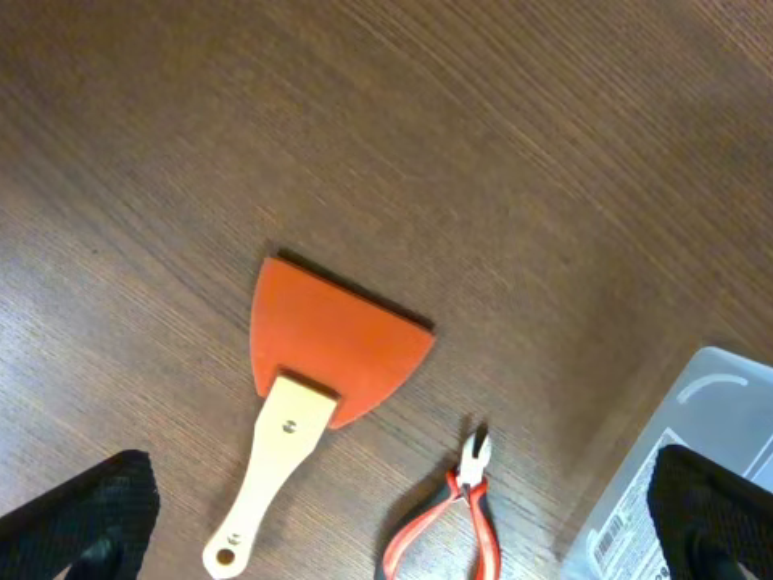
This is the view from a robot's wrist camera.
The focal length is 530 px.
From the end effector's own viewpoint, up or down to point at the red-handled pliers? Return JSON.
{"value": "down"}
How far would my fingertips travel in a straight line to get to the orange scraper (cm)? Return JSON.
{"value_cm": 18}
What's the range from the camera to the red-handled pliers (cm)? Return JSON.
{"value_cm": 30}
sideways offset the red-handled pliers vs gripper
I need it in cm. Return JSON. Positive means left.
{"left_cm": -3}
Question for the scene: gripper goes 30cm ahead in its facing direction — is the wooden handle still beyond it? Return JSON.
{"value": false}
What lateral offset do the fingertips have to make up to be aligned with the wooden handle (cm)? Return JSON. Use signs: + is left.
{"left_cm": 6}
